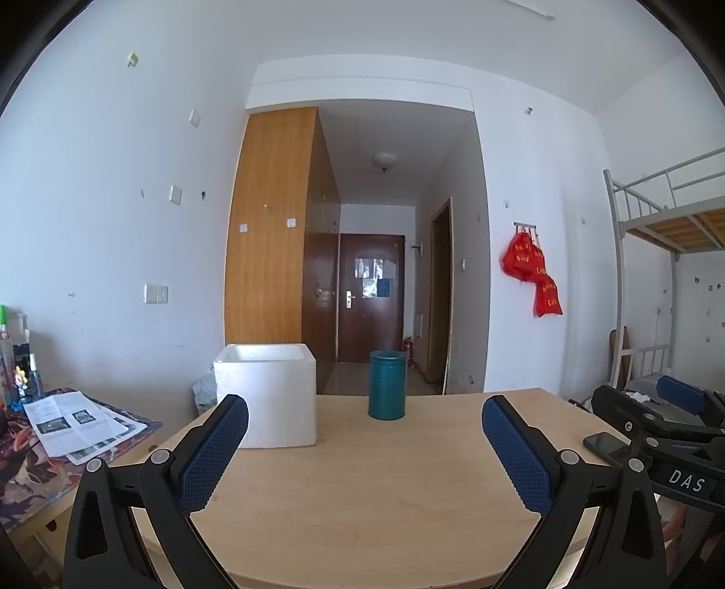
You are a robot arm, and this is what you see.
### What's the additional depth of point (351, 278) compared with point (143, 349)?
Approximately 3.30 m

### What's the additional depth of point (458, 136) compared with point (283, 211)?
Approximately 0.28 m

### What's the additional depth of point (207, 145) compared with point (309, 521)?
Approximately 1.03 m

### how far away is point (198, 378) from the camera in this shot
Approximately 1.45 m

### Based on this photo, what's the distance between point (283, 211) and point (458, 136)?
Approximately 1.71 m

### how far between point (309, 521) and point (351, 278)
Approximately 4.09 m

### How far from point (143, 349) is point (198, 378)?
Approximately 0.54 m

